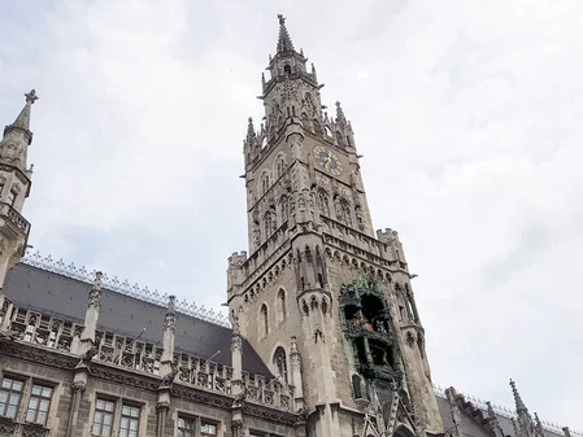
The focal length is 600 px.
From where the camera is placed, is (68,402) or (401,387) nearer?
(68,402)

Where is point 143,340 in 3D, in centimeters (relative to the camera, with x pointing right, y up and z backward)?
(-775, -639, -3136)

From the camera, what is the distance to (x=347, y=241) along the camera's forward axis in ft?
133

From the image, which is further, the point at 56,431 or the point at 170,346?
the point at 170,346

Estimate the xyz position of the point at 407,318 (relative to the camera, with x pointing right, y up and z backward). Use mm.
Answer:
(7344, -6358, -38761)

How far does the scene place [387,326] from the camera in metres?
37.6

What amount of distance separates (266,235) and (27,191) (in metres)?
18.4

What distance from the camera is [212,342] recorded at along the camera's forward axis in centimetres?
3587

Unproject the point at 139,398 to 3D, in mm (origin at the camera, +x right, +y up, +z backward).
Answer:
(-6781, -8059, -26736)

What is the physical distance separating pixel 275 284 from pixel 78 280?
40.0ft

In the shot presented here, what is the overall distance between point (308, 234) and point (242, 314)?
7834mm

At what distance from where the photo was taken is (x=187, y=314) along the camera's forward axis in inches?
1514

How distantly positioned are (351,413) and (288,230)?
12867 mm

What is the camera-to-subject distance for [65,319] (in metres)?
28.9

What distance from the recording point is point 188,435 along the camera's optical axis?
89.9 feet

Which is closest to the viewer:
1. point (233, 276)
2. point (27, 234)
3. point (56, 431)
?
point (56, 431)

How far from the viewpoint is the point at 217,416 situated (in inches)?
1129

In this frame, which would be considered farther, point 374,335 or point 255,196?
point 255,196

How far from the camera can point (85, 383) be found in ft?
82.4

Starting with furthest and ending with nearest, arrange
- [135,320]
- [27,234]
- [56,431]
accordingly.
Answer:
[135,320], [27,234], [56,431]

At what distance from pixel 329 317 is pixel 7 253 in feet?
57.0

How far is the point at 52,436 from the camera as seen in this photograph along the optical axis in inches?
924

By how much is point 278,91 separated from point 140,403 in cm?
3376
